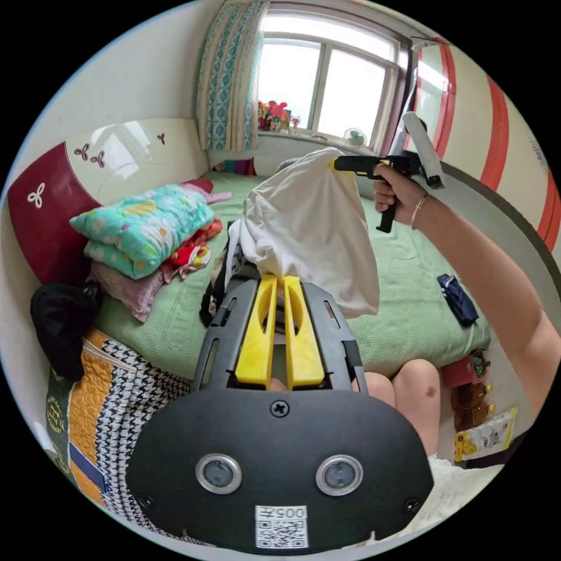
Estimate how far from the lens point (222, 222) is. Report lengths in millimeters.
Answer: The estimated depth of point (222, 222) from the camera is 783 mm.
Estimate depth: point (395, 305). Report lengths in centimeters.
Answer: Point (395, 305) sits 54.7 cm from the camera.
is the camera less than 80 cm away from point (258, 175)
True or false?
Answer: false
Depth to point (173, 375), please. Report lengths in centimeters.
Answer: Point (173, 375) appears at a camera distance of 45.1 cm.
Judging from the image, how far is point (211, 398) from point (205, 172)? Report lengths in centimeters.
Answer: distance from point (211, 398) to point (205, 172) is roughly 193.4 cm
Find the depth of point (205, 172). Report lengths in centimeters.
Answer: Relative to the camera, point (205, 172) sits at a depth of 136.1 cm.
